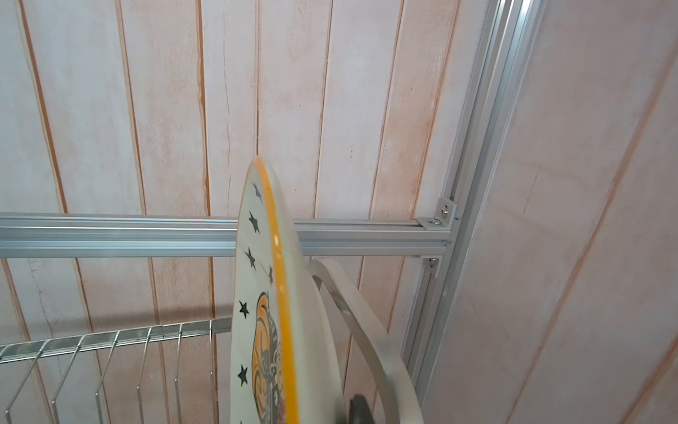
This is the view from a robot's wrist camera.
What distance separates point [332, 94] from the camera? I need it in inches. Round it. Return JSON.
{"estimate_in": 13}
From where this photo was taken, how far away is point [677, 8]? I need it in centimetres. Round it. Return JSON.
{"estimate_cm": 22}
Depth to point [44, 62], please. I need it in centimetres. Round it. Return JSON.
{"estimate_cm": 28}
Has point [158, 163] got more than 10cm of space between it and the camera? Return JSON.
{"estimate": true}
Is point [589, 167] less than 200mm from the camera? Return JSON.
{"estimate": false}
